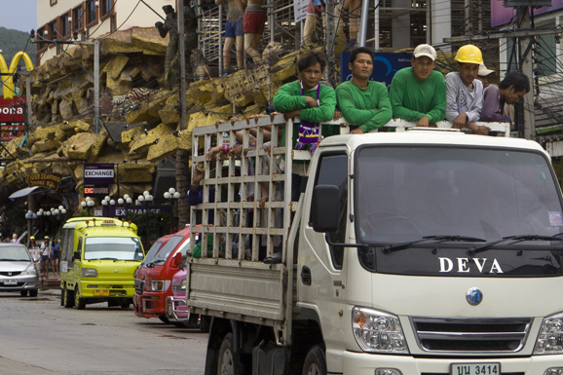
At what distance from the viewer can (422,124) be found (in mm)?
10207

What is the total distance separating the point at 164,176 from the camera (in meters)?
45.3

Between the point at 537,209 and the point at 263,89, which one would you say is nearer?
the point at 537,209

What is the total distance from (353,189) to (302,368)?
5.72 feet

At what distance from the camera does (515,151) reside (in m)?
9.79

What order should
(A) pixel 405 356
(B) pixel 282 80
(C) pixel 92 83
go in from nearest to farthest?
1. (A) pixel 405 356
2. (B) pixel 282 80
3. (C) pixel 92 83

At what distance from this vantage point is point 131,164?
5291cm

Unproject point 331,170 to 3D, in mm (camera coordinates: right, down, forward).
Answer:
(383, -127, 9783)

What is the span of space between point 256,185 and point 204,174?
1499mm

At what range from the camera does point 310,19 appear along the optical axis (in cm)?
3755

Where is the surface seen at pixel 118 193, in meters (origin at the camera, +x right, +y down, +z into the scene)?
(-6.76, 0.24, 52.70)

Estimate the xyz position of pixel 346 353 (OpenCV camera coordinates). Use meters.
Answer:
(0.46, 1.17, 9.03)

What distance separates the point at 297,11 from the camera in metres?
38.4

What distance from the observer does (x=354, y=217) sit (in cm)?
929

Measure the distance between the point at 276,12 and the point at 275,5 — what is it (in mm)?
304

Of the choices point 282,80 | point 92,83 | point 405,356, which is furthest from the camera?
point 92,83

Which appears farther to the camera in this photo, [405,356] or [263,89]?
[263,89]

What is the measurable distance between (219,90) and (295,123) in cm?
3488

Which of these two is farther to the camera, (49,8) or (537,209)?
(49,8)

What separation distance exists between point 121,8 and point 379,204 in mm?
56597

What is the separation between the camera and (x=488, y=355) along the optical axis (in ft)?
29.8

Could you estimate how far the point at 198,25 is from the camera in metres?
51.6

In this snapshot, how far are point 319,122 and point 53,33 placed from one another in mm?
68836
